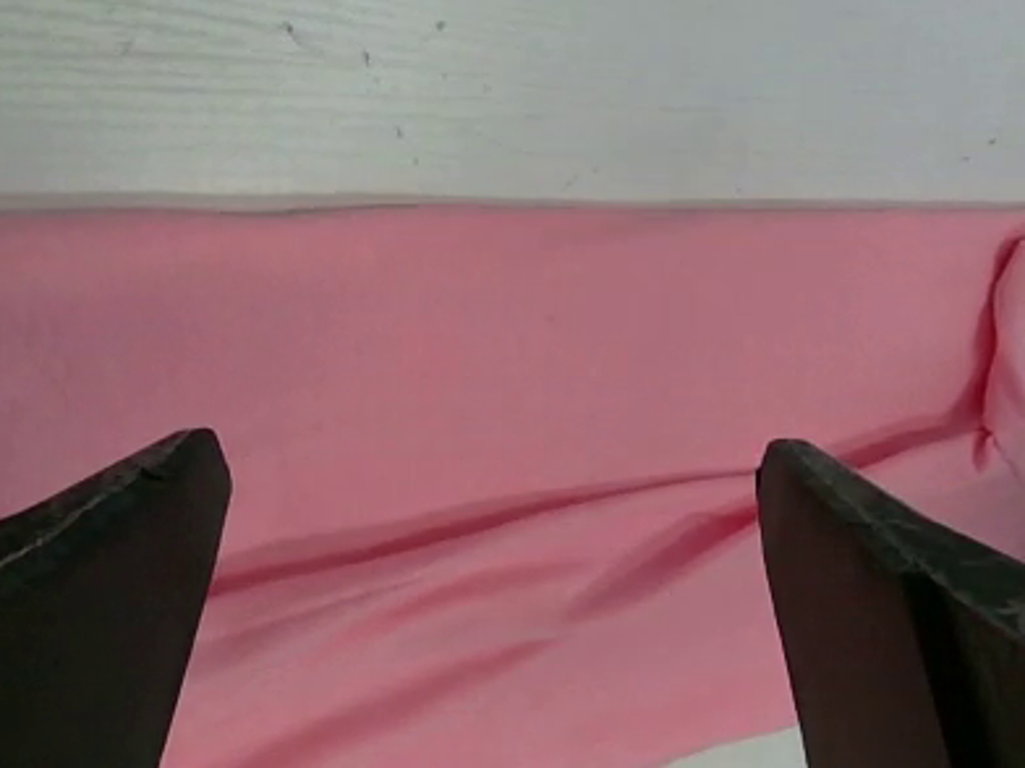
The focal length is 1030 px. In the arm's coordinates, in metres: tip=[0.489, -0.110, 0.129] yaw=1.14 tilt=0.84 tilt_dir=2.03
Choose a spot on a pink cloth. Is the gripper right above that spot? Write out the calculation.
Pink cloth: at (495, 419)
Going straight down, the gripper lands at: (239, 318)
Offset right in the image ≈ 0.068 m
Offset up in the image ≈ -0.038 m
Image right, in the arm's axes = (cos(yaw), sin(yaw)) = (cos(1.14), sin(1.14)) = (0.418, 0.909)
Image up, in the arm's axes = (-sin(yaw), cos(yaw)) = (-0.909, 0.418)
Move = offset right * image right + offset up * image up = 0.068 * (0.418, 0.909) + (-0.038) * (-0.909, 0.418) = (0.063, 0.046) m
Target = tip + move = (0.489, -0.110) + (0.063, 0.046) = (0.552, -0.064) m
Length of the move = sqrt(0.063^2 + 0.046^2) = 0.078 m
Lined up (within 0.02 m)? 0.078 >= 0.02, so no
